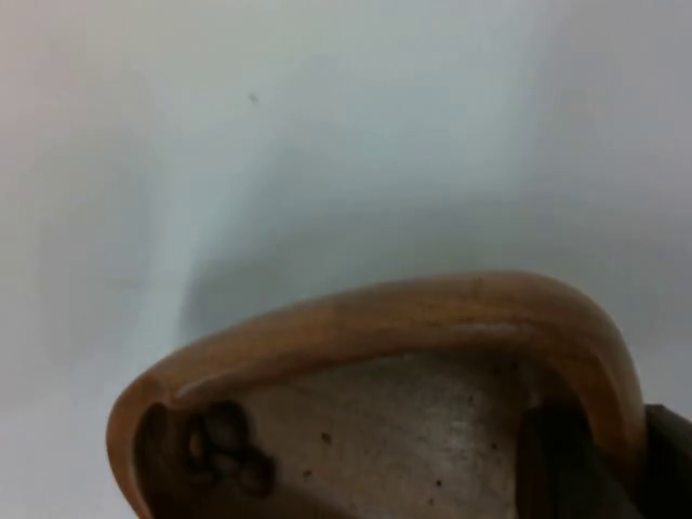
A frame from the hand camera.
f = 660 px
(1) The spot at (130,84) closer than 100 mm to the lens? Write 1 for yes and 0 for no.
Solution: 0
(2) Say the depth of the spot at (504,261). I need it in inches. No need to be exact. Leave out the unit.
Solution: 6
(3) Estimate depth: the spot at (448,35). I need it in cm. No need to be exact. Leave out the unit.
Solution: 15
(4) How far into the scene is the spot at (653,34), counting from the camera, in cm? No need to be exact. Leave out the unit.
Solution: 14
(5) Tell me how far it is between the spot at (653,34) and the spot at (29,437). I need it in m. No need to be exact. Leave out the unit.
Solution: 0.18
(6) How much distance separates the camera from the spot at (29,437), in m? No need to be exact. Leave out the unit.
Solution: 0.17
